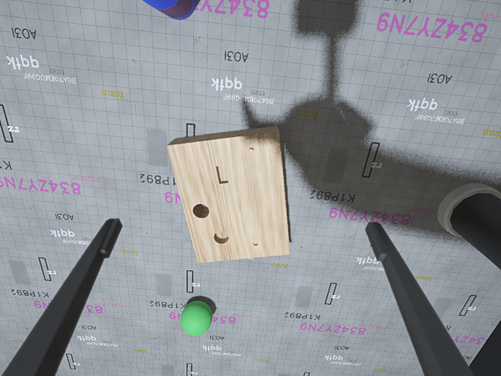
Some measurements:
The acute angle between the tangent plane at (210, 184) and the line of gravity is 90 deg.
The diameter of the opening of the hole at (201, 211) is 2.5 cm.
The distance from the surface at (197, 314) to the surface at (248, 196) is 25.3 cm.
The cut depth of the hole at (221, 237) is 1.5 cm.
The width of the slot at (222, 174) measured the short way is 1.3 cm.
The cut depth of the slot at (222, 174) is 1.0 cm.
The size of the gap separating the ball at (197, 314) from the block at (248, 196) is 10.8 cm.
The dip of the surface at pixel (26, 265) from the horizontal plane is 0 deg.
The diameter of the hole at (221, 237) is 2.4 cm.
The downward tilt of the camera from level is 66 deg.
